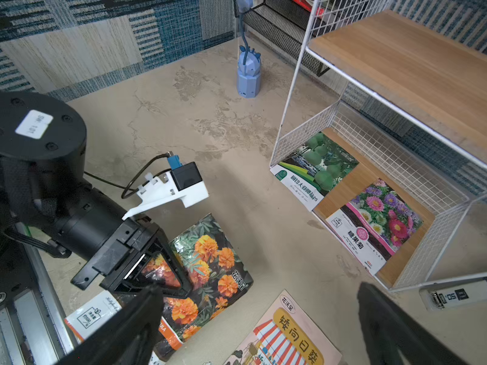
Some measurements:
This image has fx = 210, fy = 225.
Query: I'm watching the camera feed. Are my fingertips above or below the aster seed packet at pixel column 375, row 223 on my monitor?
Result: Below.
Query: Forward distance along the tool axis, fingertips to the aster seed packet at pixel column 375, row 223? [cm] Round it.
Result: Roughly 27cm.
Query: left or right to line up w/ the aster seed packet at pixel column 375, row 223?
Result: Right.
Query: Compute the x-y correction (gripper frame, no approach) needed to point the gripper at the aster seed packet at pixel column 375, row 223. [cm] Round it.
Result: Right: 23cm, down: 16cm.
